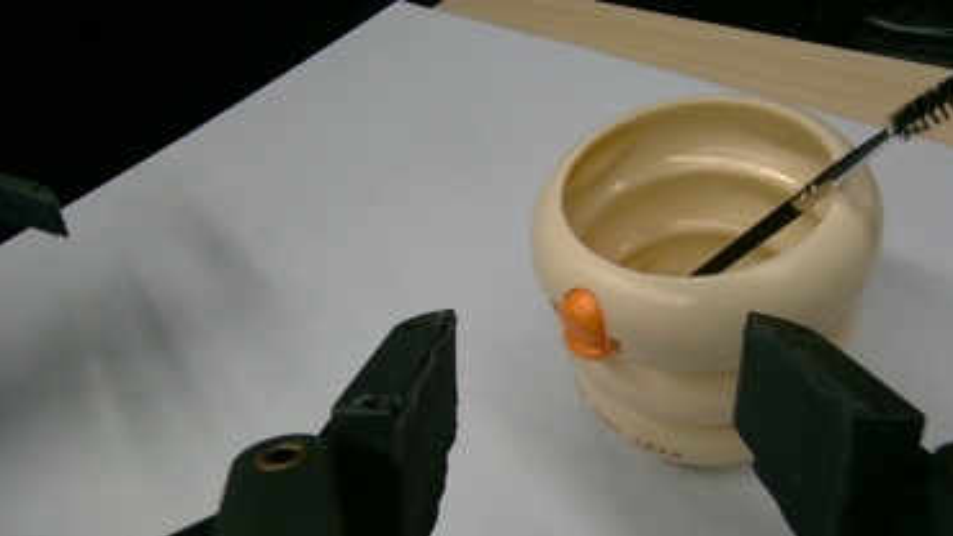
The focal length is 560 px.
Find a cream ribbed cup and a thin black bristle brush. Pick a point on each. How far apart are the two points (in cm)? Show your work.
Cream ribbed cup: at (704, 295), depth ≈ 14.1 cm
Thin black bristle brush: at (763, 230), depth ≈ 16.0 cm
Offset in the image plane ≈ 2.9 cm
Depth offset = 16.0 - 14.1 = 1.9 cm
Straight-line distance = √(offset in the image plane² + depth offset²) = √(2.9² + 1.9²) = 3.5 cm
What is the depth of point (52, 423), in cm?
32.0
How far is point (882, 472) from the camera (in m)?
0.07
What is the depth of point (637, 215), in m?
0.21
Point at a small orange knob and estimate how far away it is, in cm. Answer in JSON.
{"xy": [583, 320], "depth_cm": 15.4}
